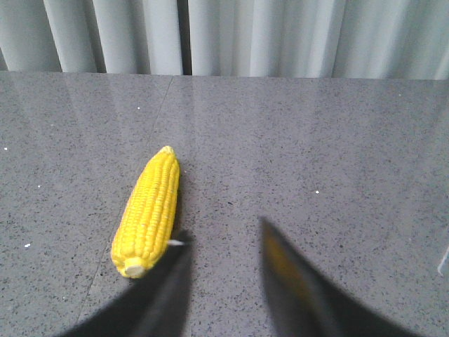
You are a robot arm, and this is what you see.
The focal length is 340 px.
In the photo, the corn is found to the left of the gripper.
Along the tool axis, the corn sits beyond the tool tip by 6.4 in.
